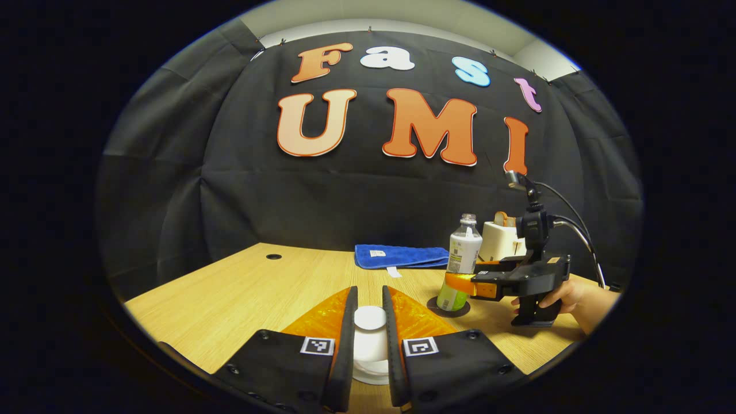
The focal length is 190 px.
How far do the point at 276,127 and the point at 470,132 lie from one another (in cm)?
73.5

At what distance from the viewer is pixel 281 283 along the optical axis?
1.298ft

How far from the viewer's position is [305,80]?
55.3 cm

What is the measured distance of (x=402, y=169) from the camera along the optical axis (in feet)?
2.00

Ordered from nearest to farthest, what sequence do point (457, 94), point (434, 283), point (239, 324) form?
point (239, 324)
point (434, 283)
point (457, 94)

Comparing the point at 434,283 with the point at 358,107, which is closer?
the point at 434,283

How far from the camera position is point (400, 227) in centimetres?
64.5

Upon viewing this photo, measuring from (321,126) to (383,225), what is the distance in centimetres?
46.5

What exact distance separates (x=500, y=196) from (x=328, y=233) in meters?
0.68

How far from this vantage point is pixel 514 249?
16.65 inches

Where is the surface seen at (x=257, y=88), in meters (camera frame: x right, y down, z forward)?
(-0.499, -0.619, 0.529)

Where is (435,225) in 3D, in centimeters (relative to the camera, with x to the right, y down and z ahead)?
(24.1, 6.3, 62.7)

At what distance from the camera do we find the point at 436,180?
0.60m

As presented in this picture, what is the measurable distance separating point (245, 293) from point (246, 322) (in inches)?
4.50

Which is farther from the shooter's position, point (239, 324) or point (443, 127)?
point (443, 127)

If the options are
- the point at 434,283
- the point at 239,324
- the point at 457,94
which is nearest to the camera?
the point at 239,324

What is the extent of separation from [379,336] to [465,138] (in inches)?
27.42

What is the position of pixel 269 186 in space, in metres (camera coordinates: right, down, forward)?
(-0.369, -0.099, 0.615)

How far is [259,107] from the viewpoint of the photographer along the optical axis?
0.56 meters

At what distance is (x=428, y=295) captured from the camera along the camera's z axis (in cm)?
37.3

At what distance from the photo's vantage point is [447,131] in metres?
0.56

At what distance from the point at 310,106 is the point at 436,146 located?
496 millimetres

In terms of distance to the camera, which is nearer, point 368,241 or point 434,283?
point 434,283
